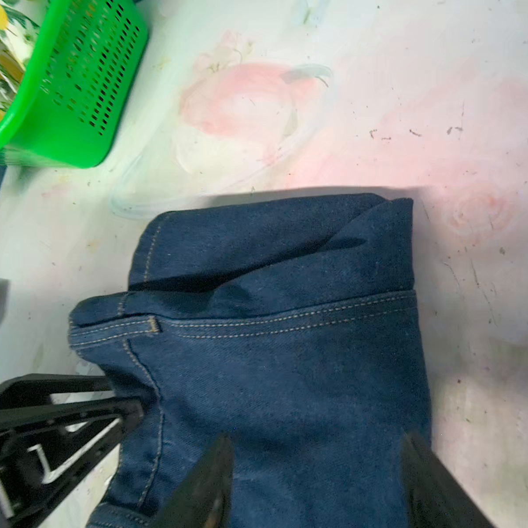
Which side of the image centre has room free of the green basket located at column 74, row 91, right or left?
Right.
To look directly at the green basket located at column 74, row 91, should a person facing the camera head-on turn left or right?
Right.
